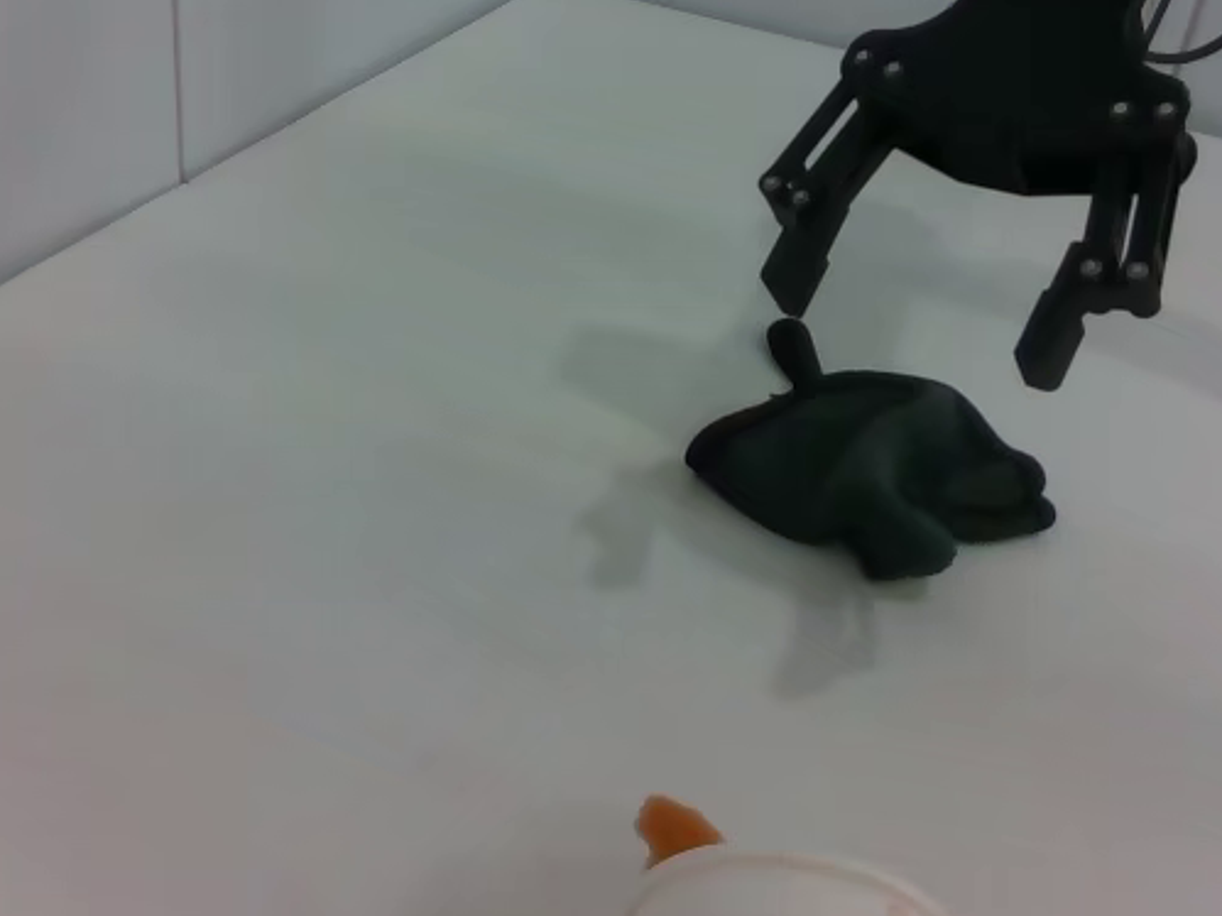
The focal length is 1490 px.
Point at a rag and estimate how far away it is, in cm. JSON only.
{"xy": [868, 471], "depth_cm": 49.1}
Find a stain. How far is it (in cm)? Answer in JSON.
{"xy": [677, 829], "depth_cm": 39.3}
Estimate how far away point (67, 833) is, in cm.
37.1
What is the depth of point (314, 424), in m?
0.527
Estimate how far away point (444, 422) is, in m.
0.537
